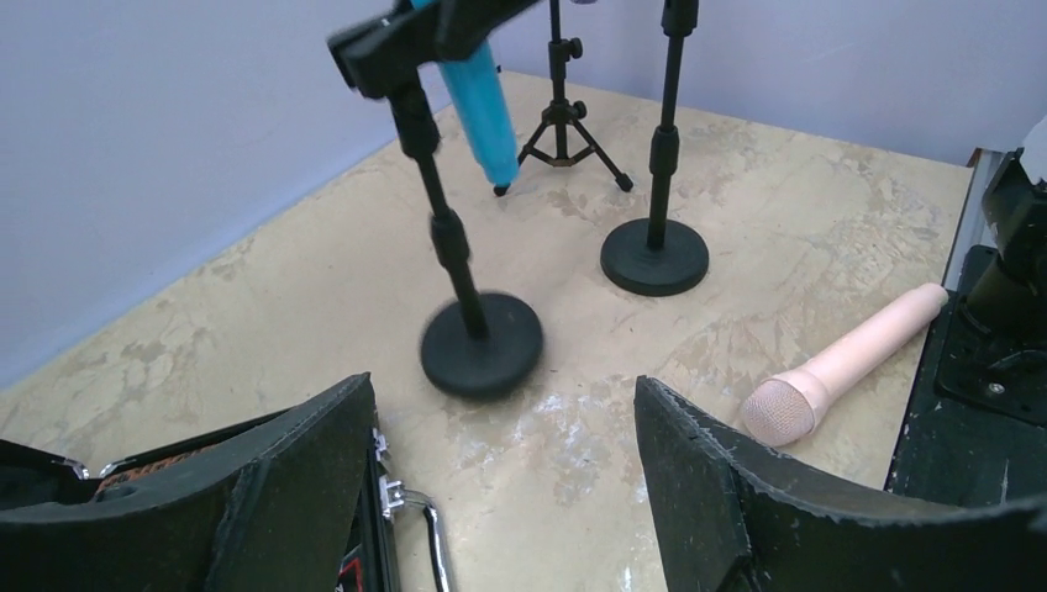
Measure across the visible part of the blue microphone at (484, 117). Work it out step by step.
Physical size ≈ 2.8 cm
Opposite edges: (463, 126), (507, 109)
Size in the image = sqrt((507 - 463)^2 + (126 - 109)^2) = 47 px
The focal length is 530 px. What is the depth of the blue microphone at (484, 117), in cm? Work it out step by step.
Distance = focal length * physical size / size in the image = 530 * 2.8 / 47 = 31.6 cm
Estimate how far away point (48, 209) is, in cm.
52.5
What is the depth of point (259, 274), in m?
0.603
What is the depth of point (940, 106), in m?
0.627
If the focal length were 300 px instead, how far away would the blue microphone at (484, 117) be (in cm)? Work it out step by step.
Distance = focal length * physical size / size in the image = 300 * 2.8 / 47 = 17.9 cm
